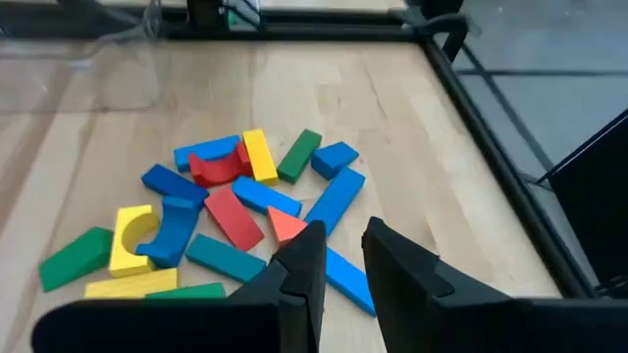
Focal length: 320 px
Q: From the yellow block near column 265, row 172, in which camera directions and by how much does the green block near column 81, row 258 lie? Left/right, up/down, forward/back please.
A) left 14.8 centimetres, down 7.6 centimetres and back 7.6 centimetres B) left 14.8 centimetres, up 7.6 centimetres and back 7.6 centimetres C) right 14.8 centimetres, down 7.6 centimetres and back 7.6 centimetres D) right 14.8 centimetres, up 7.6 centimetres and back 7.6 centimetres
A: A
Q: I need the blue block near column 332, row 204 at the green block near column 81, row 258. Do I move it left or right in the picture?
A) right B) left
A: B
Q: For reaching the blue block near column 332, row 204, does the green block near column 81, row 258 go up or down in the picture?
A) down B) up
A: B
Q: Is the green block near column 81, row 258 narrow enough to fit in a gripper that opens to 1 centimetre?
A) Yes B) No
A: B
